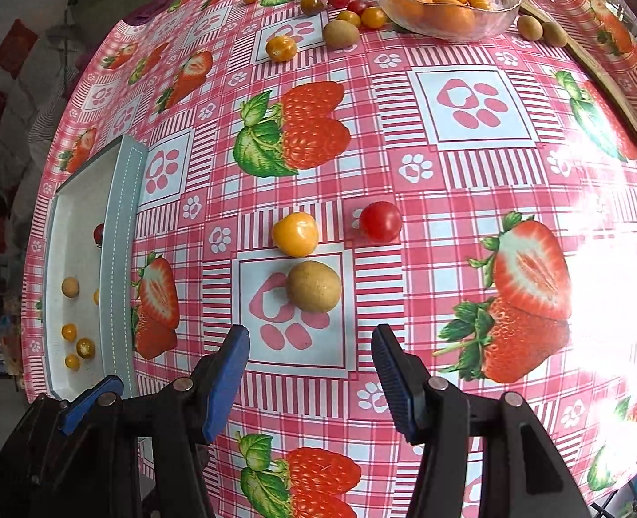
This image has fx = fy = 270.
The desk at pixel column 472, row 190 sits 0.13 meters from the camera.
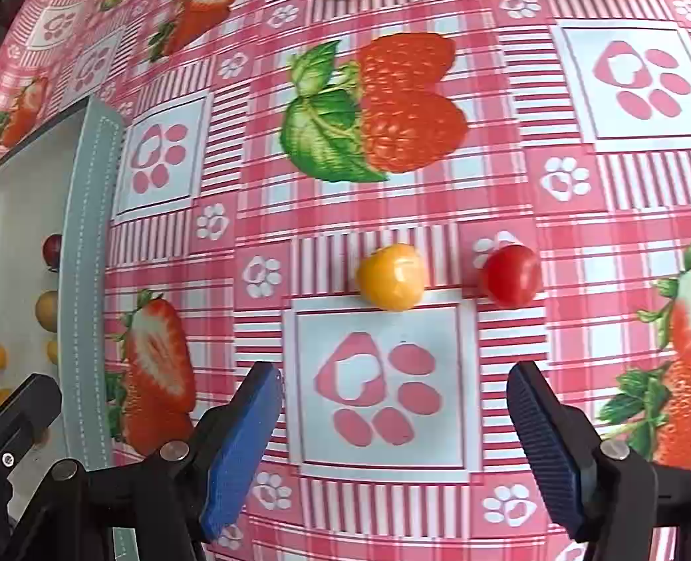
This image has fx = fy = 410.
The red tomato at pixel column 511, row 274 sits 0.12 meters from the camera.
